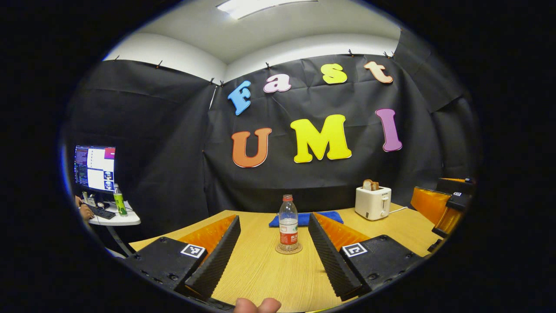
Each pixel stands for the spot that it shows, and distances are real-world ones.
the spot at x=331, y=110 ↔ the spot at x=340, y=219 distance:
67.9 centimetres
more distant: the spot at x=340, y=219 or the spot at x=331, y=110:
The spot at x=331, y=110
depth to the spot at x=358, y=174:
65.6 centimetres
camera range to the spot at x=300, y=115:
79.6 centimetres
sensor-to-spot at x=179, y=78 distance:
78.6 centimetres
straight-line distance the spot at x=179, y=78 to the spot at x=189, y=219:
130.3 centimetres
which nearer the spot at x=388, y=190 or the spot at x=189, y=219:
The spot at x=388, y=190
